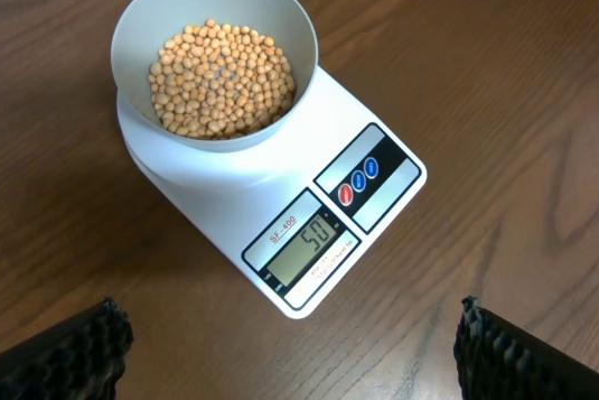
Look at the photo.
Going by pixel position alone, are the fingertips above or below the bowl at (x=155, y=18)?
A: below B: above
A
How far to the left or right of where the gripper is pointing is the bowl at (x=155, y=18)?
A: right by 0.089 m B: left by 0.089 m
B
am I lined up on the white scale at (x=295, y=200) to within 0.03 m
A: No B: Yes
A
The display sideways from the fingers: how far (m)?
right by 0.015 m
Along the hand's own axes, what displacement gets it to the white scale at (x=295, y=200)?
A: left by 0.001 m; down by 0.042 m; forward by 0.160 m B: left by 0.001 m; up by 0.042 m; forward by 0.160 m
A
